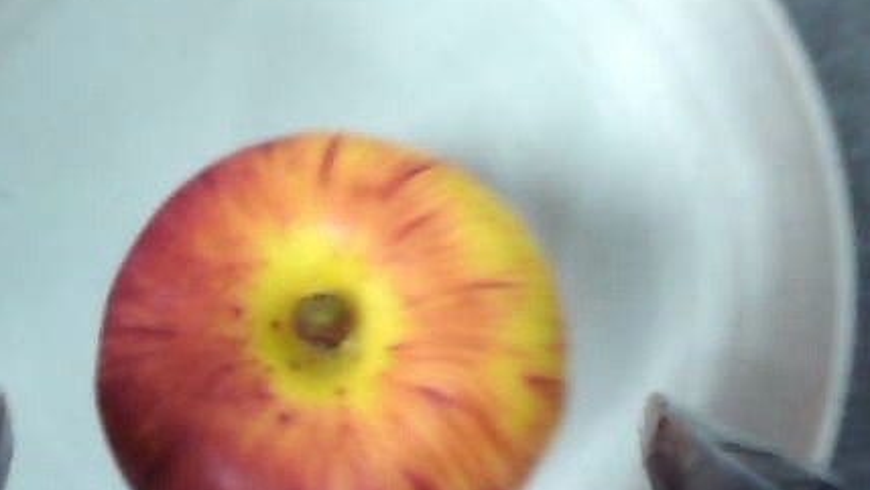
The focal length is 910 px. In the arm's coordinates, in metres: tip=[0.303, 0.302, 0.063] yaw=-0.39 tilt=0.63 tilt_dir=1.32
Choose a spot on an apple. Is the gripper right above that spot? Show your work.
Apple: at (328, 356)
Spot straight below the gripper: (332, 420)
Error right in the picture ≈ 0.000 m
Error up in the picture ≈ 0.007 m
Picture right, in the arm's axes = (cos(yaw), sin(yaw)) = (cos(-0.39), sin(-0.39)) = (0.925, -0.380)
Picture up, in the arm's axes = (-sin(yaw), cos(yaw)) = (0.380, 0.925)
Move = error right × picture right + error up × picture up = 0.000 × (0.925, -0.380) + 0.007 × (0.380, 0.925) = (0.003, 0.006) m
Target = tip + move = (0.303, 0.302) + (0.003, 0.006) = (0.306, 0.308) m
Distance to move = √(0.003² + 0.006²) = 0.007 m
Lined up (within 0.02 m)? 0.007 < 0.02, so yes
